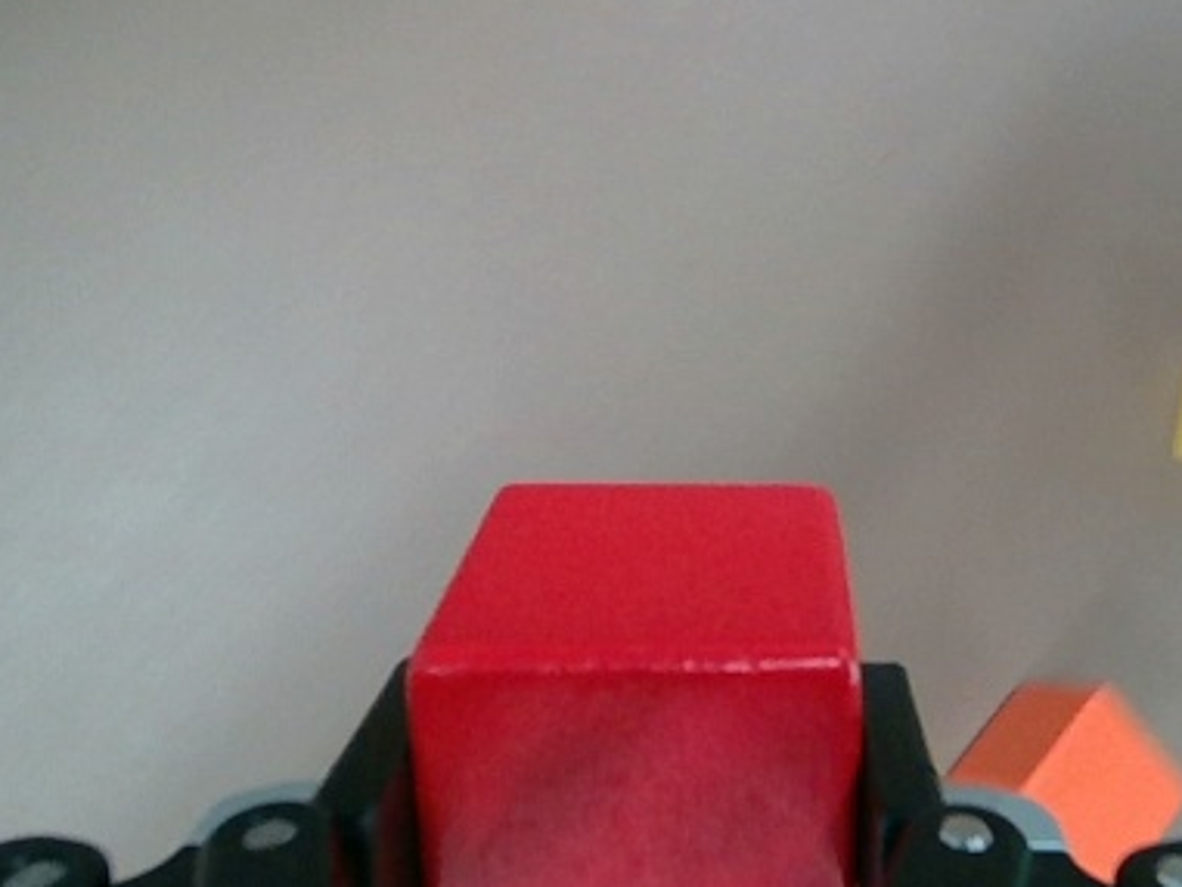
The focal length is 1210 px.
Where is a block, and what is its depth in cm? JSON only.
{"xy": [634, 662], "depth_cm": 13.0}
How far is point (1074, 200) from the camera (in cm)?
53.4
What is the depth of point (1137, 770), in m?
0.41
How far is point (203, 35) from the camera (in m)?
0.41
